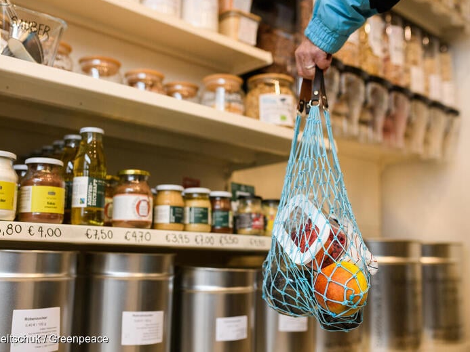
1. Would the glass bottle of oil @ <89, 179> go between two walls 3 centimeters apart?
No
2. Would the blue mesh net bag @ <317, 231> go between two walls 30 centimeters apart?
Yes
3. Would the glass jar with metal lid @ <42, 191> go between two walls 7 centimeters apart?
No
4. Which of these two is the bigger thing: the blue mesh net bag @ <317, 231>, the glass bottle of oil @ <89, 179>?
The blue mesh net bag
